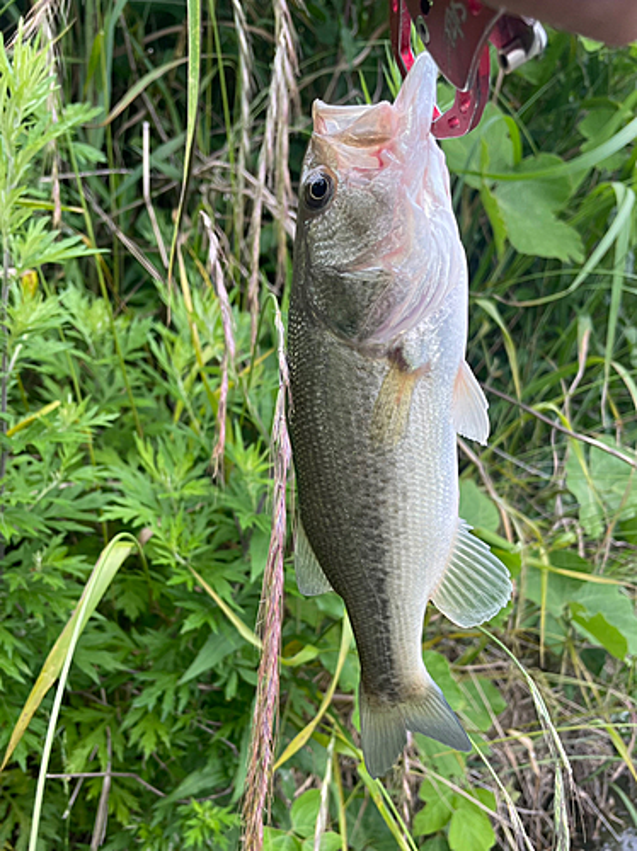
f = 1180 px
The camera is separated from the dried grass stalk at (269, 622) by 52.6cm.
